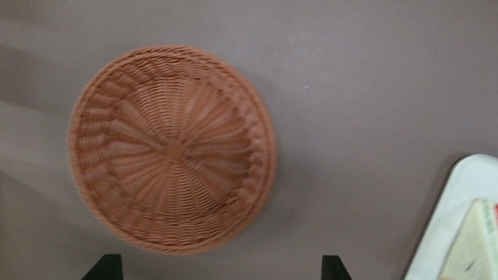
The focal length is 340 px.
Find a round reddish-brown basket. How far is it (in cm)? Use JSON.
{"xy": [172, 149], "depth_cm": 50.9}
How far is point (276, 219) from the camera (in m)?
0.530
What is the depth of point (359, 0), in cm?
46.9
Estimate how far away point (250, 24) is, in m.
0.484
